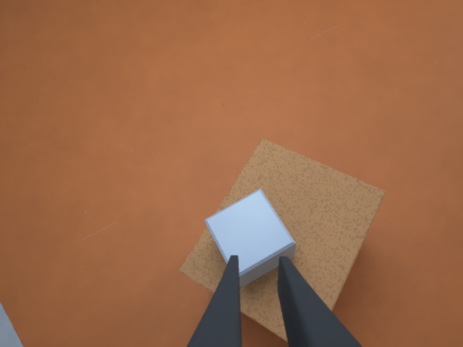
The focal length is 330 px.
How far from the camera would you say pixel [196, 66] is in mm?

373 millimetres or so.

What is the remaining forward travel for the fingers to reach the cube at [252, 236] in mm?

Roughly 29 millimetres.

Would you say the box at [312, 218] is less than 150 millimetres from the gripper's fingertips?

Yep

what's the side-to-side gap from the fingers to pixel [238, 181]
Report lengths in mm.

Estimate: 6 millimetres to the left.

What planar nudge makes the fingers point straight at the cube at [252, 236] in mm?

Jog 1 millimetre to the left and 1 millimetre up.

